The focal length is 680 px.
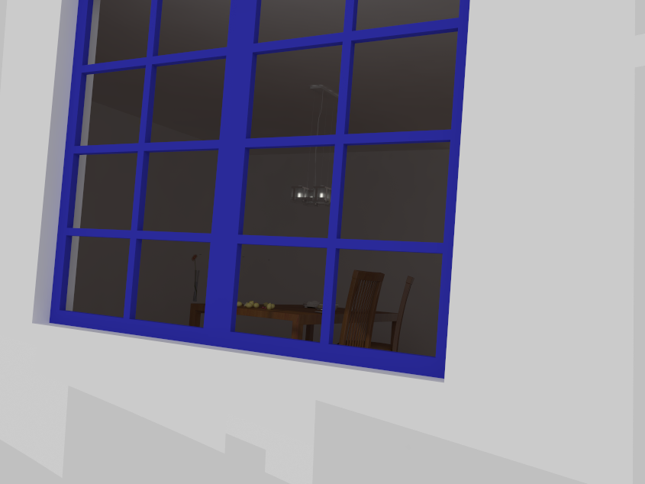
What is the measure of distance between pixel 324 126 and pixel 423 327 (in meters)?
2.40

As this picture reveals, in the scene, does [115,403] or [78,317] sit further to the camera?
[78,317]

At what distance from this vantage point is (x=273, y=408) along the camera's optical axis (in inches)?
83.4

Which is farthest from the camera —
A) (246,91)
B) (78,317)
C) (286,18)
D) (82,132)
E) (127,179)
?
(127,179)

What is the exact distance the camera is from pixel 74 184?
2769mm

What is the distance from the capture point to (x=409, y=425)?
1.91 metres

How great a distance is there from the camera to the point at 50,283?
275 cm

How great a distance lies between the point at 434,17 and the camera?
3853 mm

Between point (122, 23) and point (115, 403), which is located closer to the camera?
point (115, 403)

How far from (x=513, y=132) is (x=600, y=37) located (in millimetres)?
313

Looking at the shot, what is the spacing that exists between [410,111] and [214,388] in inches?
165

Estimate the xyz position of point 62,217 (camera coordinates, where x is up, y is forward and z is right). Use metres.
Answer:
(0.10, 2.76, -1.07)

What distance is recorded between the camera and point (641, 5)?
5.66 feet

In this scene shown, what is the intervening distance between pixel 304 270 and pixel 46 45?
18.1 ft

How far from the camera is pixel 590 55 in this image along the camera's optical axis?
1771 mm

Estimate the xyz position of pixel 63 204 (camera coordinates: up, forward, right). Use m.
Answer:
(0.15, 2.77, -1.06)

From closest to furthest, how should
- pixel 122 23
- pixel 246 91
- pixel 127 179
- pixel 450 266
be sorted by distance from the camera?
pixel 450 266 < pixel 246 91 < pixel 122 23 < pixel 127 179

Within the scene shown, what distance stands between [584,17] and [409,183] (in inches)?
227

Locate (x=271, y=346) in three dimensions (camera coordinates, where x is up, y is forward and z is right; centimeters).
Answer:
(-35, 224, -17)

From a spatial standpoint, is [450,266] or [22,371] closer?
[450,266]

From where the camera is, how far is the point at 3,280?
278 centimetres

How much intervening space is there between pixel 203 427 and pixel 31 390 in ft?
2.80

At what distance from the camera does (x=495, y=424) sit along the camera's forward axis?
1.80 meters
